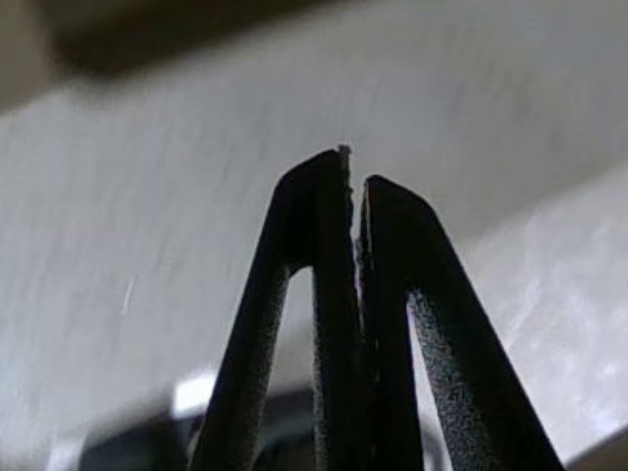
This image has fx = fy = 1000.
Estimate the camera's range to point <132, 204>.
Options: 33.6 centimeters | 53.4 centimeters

33.6 centimeters

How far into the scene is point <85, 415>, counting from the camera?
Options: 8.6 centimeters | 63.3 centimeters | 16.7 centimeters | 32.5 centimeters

32.5 centimeters

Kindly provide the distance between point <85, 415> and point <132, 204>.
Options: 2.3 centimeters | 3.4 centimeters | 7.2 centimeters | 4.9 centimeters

7.2 centimeters

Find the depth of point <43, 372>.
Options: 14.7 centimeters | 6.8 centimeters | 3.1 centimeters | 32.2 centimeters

32.2 centimeters

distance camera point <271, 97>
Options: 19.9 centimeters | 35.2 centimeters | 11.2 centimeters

35.2 centimeters

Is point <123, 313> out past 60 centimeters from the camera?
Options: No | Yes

No

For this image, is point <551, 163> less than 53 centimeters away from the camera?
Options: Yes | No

Yes

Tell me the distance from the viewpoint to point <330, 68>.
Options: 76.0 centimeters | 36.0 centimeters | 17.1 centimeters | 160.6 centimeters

36.0 centimeters

